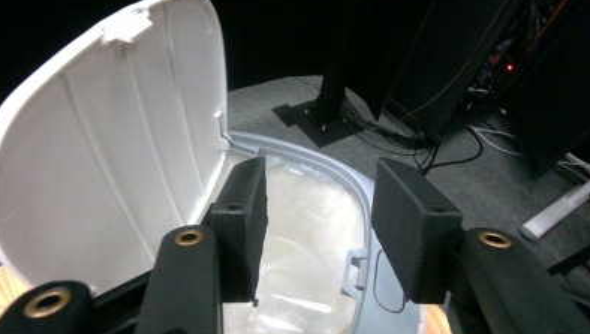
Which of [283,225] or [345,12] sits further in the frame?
[345,12]

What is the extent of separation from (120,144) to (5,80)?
3.374 feet

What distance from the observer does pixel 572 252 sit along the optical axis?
52.17 inches

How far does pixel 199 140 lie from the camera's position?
0.227 meters

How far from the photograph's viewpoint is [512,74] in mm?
1647

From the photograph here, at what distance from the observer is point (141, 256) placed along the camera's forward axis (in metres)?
0.187

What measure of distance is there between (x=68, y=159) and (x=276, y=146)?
167 millimetres

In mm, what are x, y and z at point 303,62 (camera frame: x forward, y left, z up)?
(1505, -37, 483)

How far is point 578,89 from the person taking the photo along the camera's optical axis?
50.40 inches

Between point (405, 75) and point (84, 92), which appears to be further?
point (405, 75)

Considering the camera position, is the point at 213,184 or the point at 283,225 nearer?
the point at 213,184

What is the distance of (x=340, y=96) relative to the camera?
153.2 cm

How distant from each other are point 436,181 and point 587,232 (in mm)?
652

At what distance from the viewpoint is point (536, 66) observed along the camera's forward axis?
1578mm

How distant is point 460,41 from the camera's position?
46.84 inches

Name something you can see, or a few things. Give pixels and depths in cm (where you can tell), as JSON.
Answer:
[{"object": "bag liner", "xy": [301, 238]}, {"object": "raised lid", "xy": [99, 141], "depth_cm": 13.1}]

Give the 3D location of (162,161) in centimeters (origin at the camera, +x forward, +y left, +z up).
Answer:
(18.6, 7.6, 0.3)

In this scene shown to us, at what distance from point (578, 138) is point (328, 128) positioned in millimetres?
974
